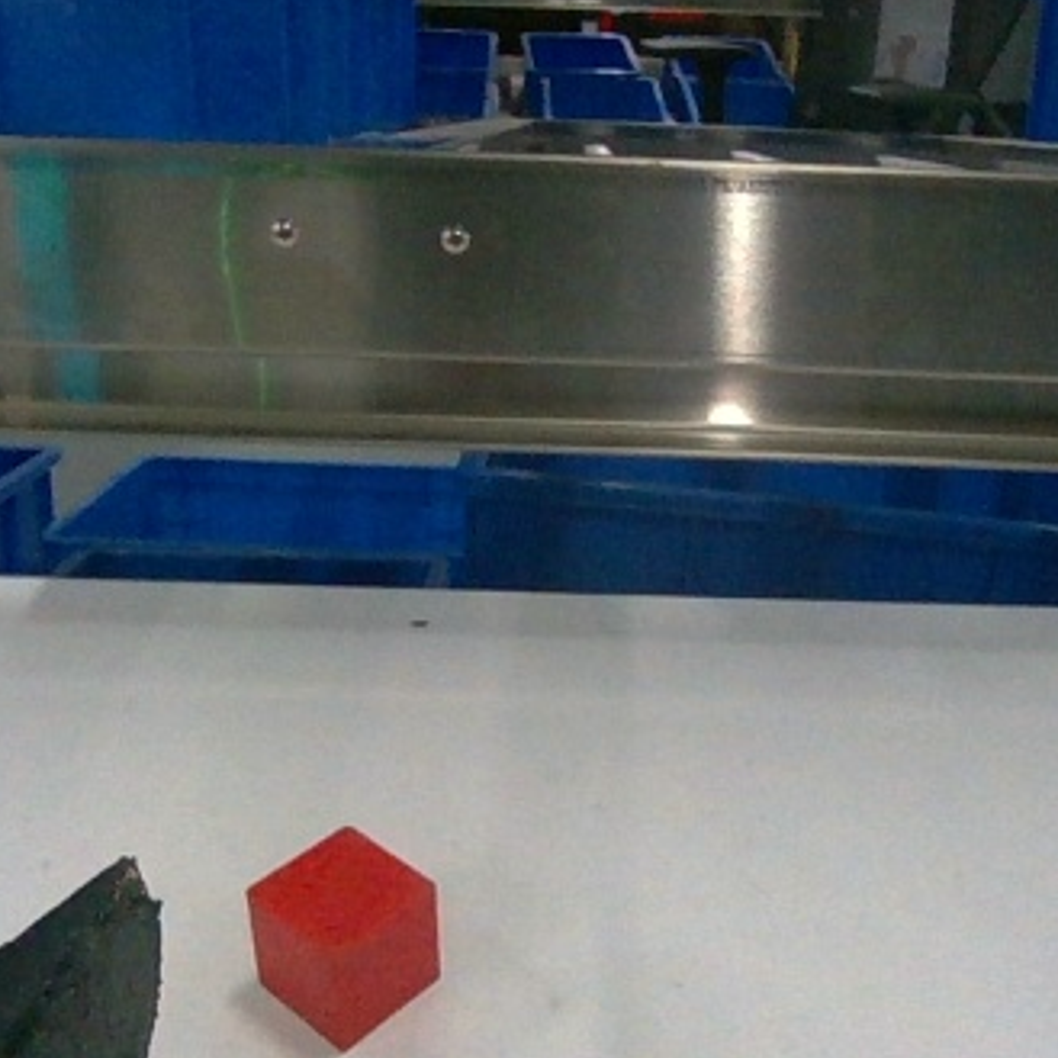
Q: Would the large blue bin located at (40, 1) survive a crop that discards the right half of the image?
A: Yes.
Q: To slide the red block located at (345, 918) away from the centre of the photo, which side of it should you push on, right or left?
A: Right.
